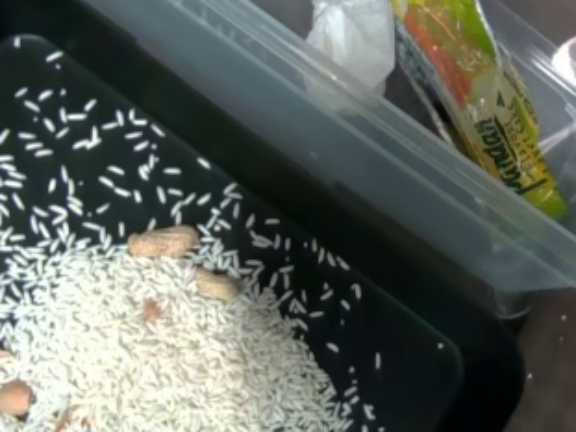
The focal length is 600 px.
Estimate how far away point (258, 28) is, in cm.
17.7
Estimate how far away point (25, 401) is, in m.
0.228
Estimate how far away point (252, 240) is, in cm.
26.2
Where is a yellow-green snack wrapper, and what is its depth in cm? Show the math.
Position in the image: (456, 63)
Opposite edges: (447, 113), (519, 78)
Apparent size = sqrt((519 - 447)^2 + (113 - 78)^2) = 80 px
True size ≈ 3.8 cm
Distance = focal length * true size / apparent size = 600 * 3.8 / 80 = 28.5 cm
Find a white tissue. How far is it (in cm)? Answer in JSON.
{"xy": [352, 32], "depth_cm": 25.2}
